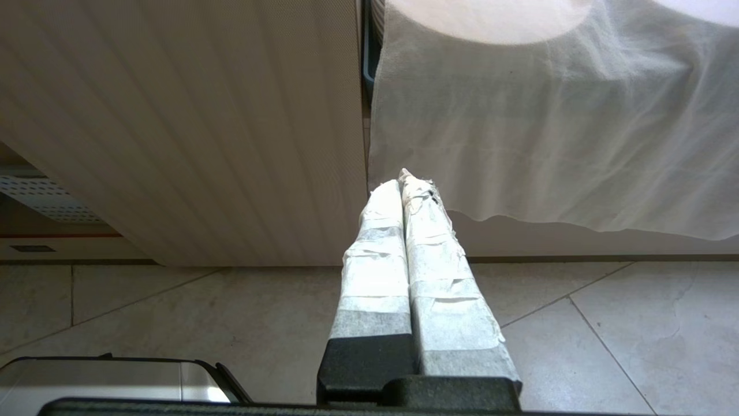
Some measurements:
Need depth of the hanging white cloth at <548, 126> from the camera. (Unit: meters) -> 0.374 meters.
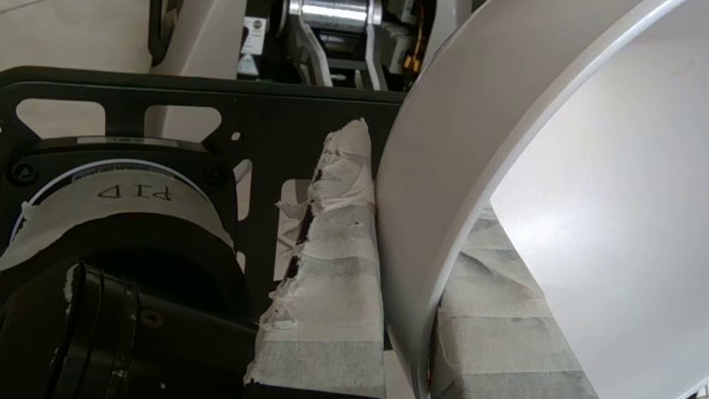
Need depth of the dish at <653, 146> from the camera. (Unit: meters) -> 0.176 meters.
